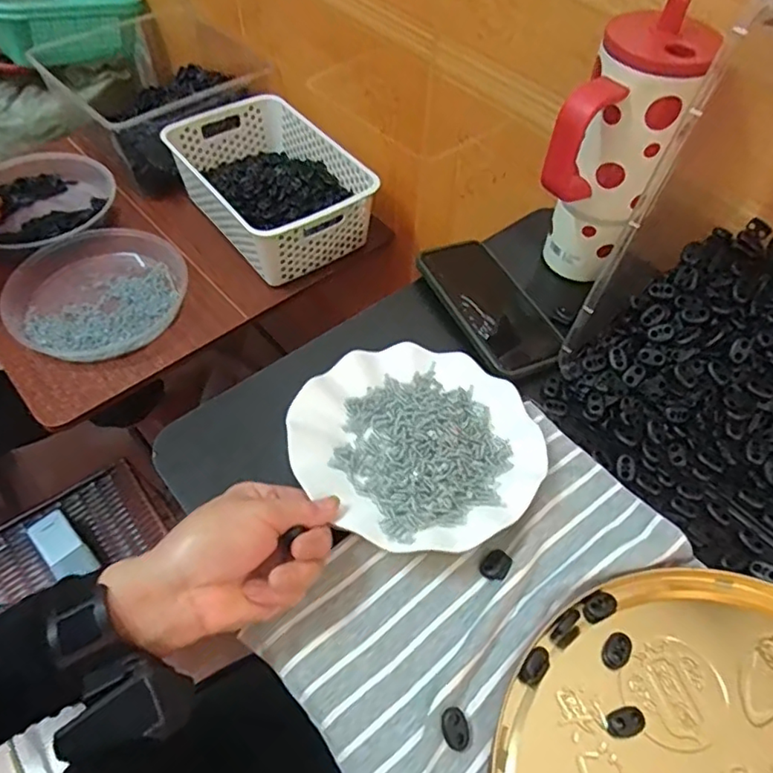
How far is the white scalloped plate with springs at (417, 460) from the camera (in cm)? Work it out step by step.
Edges: (287, 447), (547, 447)
True size ≈ 19.6 cm
Size in the image = 547 − 287 = 260 px
Focal length ≈ 580 px
Depth = focal length × true size / size in the image = 580 × 19.6 / 260 = 43.7 cm
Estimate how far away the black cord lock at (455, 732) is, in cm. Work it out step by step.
Edges: (446, 708), (464, 750)
True size ≈ 2.7 cm
Size in the image = √((464 − 446)² + (750 − 708)²) = 46 px
Depth = focal length × true size / size in the image = 580 × 2.7 / 46 = 34.0 cm
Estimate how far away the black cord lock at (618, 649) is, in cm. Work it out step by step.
Edges: (616, 632), (616, 670)
True size ≈ 2.4 cm
Size in the image = 670 − 632 = 38 px
Depth = focal length × true size / size in the image = 580 × 2.4 / 38 = 36.6 cm
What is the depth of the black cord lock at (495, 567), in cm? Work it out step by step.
Edges: (504, 552), (486, 579)
True size ≈ 2.3 cm
Size in the image = √((504 − 486)² + (579 − 552)²) = 32 px
Depth = focal length × true size / size in the image = 580 × 2.3 / 32 = 41.7 cm
